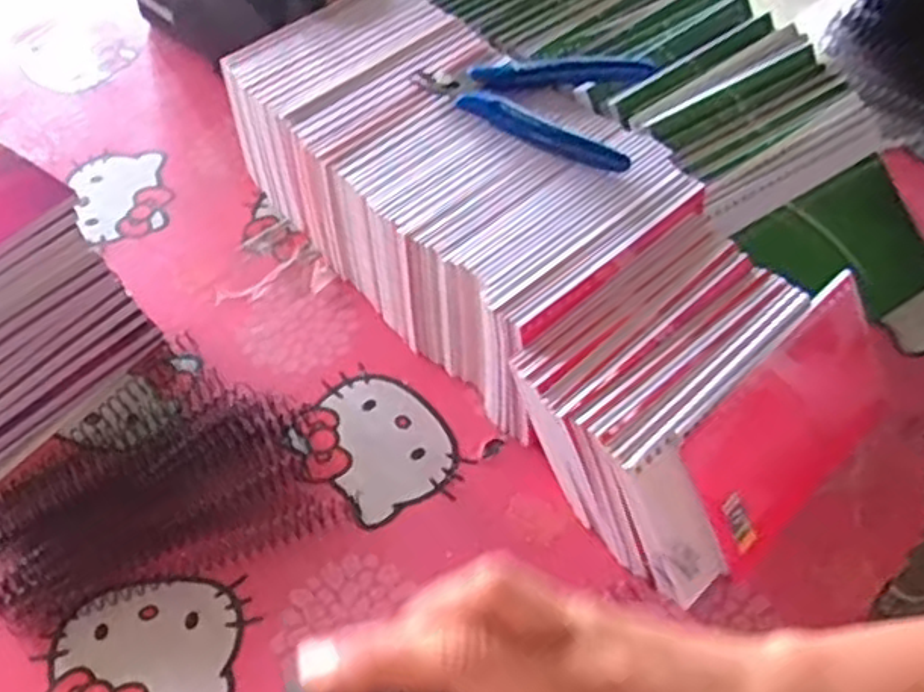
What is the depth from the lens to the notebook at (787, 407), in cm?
40.2
